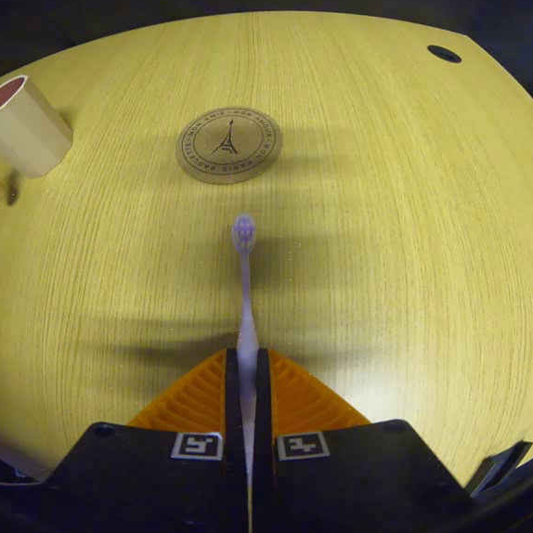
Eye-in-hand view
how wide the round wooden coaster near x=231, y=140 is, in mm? Around 92mm
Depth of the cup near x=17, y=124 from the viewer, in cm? Around 19.8cm
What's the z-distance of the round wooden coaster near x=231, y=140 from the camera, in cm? Around 24.8cm
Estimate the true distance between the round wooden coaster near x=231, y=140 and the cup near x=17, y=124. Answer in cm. Around 19.8cm
